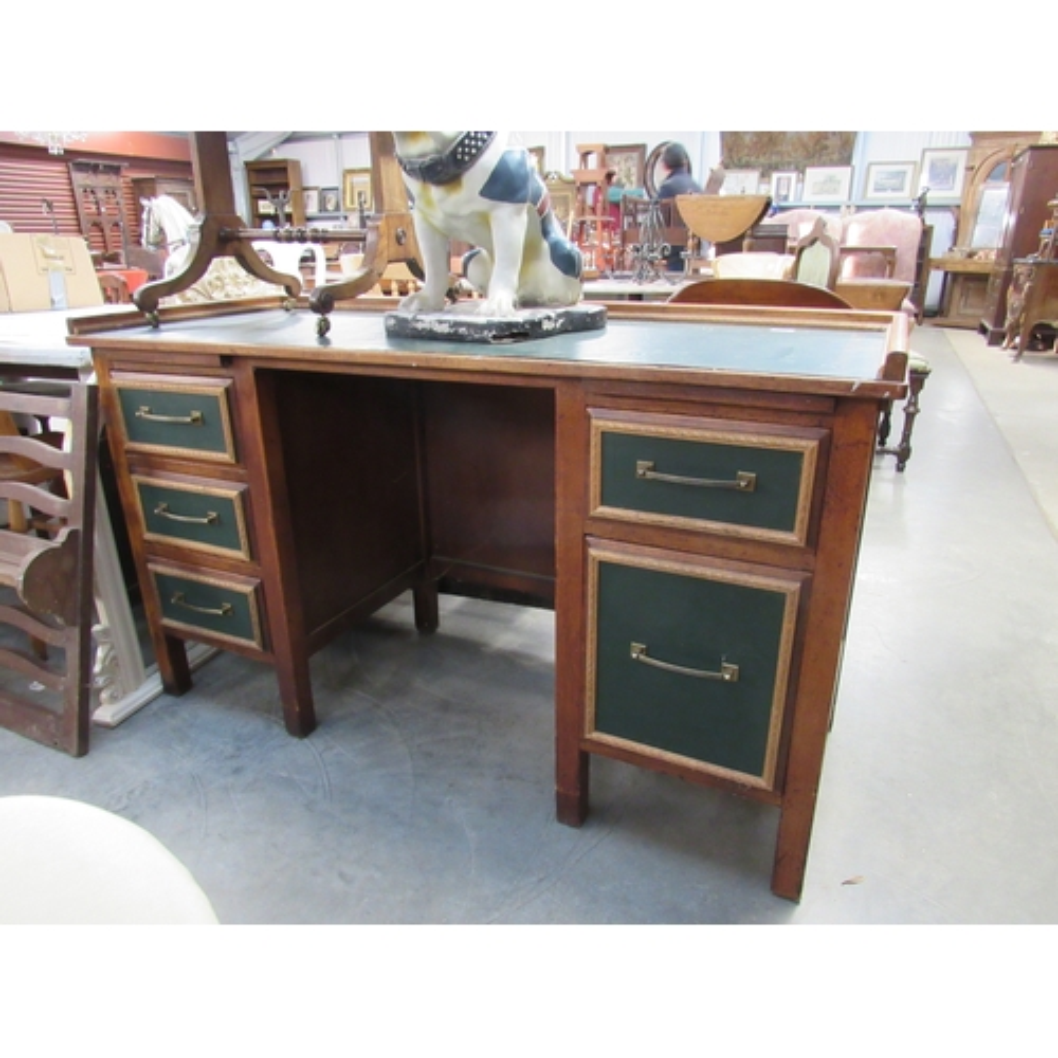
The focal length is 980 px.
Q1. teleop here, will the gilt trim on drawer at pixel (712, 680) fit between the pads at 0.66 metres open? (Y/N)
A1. Y

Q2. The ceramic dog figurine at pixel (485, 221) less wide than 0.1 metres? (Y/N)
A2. N

